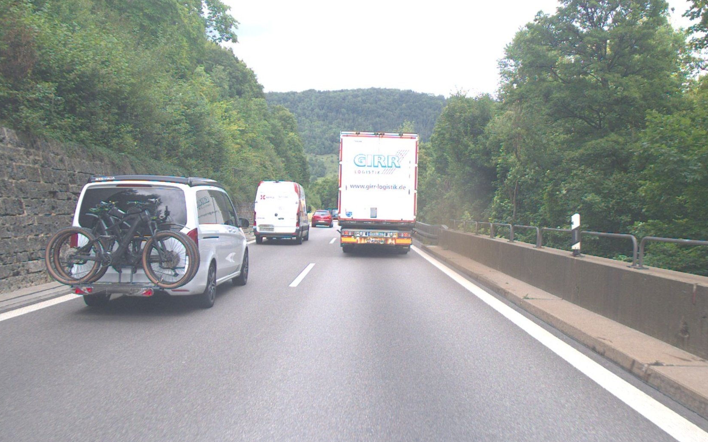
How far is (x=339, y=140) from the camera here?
21284 mm

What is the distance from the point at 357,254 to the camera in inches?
927

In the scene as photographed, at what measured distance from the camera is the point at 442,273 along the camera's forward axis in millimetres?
17213

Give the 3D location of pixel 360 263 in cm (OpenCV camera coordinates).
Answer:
(20, 116, 1979)

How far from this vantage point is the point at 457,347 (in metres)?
7.82

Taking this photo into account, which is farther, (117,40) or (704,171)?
(117,40)

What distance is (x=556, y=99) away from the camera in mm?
24401

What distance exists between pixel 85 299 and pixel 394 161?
14.4 m

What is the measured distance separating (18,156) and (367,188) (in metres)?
10.8

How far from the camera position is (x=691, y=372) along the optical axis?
6.04 metres

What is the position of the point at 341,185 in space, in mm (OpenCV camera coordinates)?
(-394, -1073, 21682)

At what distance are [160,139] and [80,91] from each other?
6.74 meters

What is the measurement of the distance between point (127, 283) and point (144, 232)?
693 mm

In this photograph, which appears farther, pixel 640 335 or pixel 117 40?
pixel 117 40

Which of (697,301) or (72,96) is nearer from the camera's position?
(697,301)

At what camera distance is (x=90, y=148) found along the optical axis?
55.5ft

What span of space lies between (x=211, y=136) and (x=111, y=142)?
37.3 ft

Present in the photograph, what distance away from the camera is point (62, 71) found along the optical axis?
16.0 metres

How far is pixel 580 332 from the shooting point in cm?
856

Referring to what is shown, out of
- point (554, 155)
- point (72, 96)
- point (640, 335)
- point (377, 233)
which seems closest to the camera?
point (640, 335)

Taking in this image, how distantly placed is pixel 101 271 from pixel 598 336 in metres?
5.97

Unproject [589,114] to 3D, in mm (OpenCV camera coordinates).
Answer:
(9453, -4073, 27354)

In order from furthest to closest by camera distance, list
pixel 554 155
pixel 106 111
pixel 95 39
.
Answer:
pixel 554 155 > pixel 106 111 > pixel 95 39
